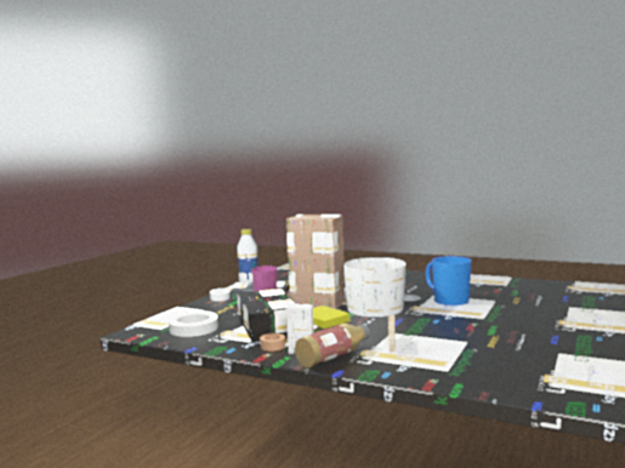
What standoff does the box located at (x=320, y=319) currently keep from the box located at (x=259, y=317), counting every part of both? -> about 2.6 centimetres
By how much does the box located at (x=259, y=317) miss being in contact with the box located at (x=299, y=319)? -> about 6.7 centimetres
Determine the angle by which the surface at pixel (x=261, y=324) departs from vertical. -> about 0 deg
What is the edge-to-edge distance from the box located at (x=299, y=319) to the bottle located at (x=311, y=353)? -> about 1.0 centimetres
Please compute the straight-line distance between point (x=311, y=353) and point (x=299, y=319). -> about 9.3 centimetres
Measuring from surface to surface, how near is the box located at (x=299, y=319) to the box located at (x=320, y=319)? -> about 13.4 centimetres
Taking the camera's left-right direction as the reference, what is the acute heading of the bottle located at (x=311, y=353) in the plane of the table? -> about 42 deg
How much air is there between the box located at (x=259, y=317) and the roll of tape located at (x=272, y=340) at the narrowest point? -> about 1.1 centimetres
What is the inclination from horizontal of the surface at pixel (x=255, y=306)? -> about 0 deg
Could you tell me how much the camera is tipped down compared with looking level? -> about 9 deg
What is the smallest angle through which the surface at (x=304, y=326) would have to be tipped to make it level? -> about 89 deg
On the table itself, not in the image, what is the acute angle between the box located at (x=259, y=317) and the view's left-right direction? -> about 74 deg
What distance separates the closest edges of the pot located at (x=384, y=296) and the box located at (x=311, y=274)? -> about 1.7 centimetres
